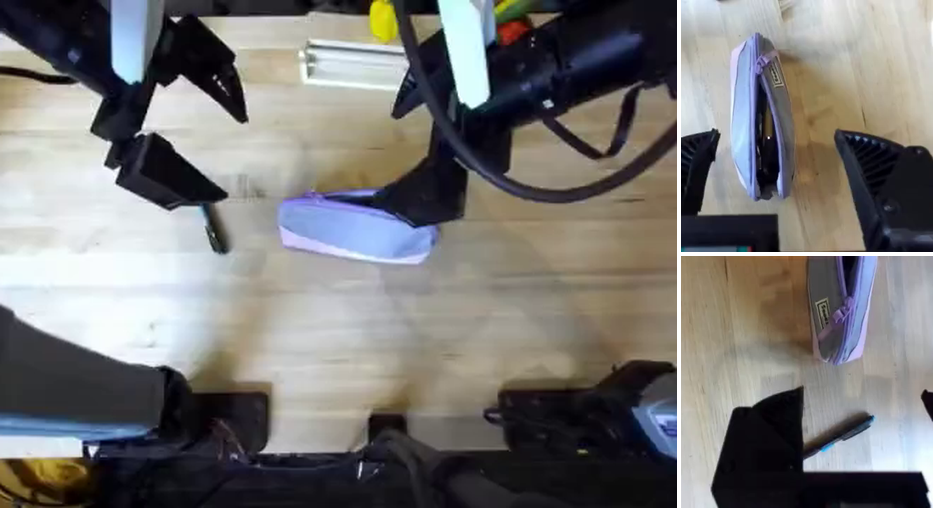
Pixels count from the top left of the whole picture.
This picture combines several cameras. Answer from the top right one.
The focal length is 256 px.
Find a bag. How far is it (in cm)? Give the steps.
Position in the image: (761, 119)
Endpoints: (731, 116), (791, 116)
Size in pixels = 791 - 731 = 60 px
Real size ≈ 7.5 cm
Depth = focal length * real size / size in pixels = 256 * 7.5 / 60 = 32.0 cm
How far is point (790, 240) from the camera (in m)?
0.39
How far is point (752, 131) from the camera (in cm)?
29.2
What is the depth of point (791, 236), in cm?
39.0
